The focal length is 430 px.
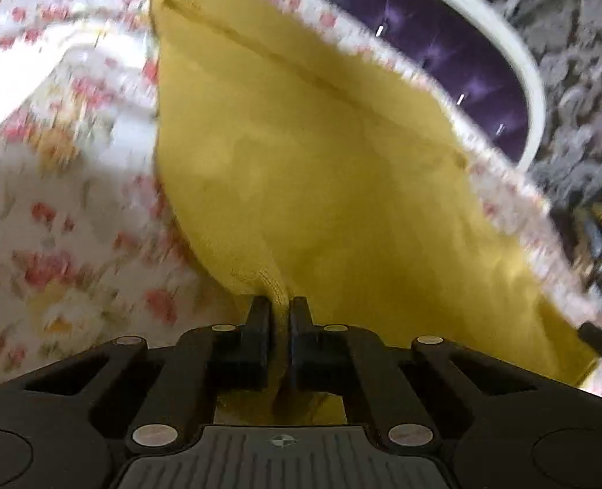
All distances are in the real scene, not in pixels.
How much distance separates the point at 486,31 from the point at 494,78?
82 mm

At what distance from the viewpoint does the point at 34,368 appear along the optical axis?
0.398 feet

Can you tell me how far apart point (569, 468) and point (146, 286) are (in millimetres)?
162

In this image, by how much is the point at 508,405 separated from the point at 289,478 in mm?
41

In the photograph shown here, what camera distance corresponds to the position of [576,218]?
72.8cm

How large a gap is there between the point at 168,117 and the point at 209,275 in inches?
4.01

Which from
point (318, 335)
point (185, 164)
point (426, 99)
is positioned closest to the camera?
point (318, 335)

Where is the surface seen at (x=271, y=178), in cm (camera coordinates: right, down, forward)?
(-1.6, -3.6, 23.6)

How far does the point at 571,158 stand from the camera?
76.0 centimetres

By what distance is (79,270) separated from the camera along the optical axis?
15.8 centimetres

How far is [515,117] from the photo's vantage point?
2.296ft

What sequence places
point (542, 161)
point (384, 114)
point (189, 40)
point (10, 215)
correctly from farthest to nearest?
point (542, 161), point (384, 114), point (189, 40), point (10, 215)

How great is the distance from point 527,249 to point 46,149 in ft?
1.752

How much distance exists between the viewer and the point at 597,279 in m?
0.601

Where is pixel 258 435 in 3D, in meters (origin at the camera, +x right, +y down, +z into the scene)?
(-0.006, 0.030, 0.063)

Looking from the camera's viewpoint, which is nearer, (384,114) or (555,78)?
(384,114)

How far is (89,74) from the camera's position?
21.0cm

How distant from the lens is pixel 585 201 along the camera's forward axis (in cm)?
80.6

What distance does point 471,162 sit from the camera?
604mm

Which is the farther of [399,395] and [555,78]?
[555,78]

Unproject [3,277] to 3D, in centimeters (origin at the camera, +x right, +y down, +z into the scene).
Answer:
(-10.9, 1.4, 13.2)

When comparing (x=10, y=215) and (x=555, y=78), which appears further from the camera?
(x=555, y=78)

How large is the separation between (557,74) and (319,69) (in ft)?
1.873
